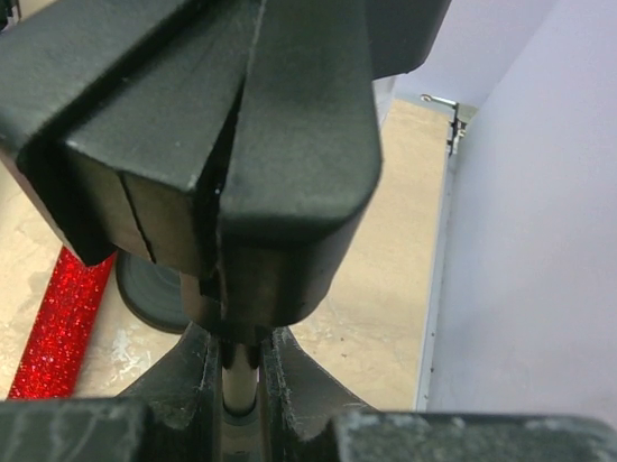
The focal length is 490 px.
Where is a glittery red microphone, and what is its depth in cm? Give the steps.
Location: (44, 380)
Edges: (36, 319), (89, 337)
Apparent size = √((89 - 36)² + (337 - 319)²) = 56 px
Physical size ≈ 3.8 cm
Depth = focal length × physical size / apparent size = 490 × 3.8 / 56 = 33.2 cm
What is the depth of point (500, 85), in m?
0.501
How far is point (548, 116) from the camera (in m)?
0.374
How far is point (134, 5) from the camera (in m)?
0.060
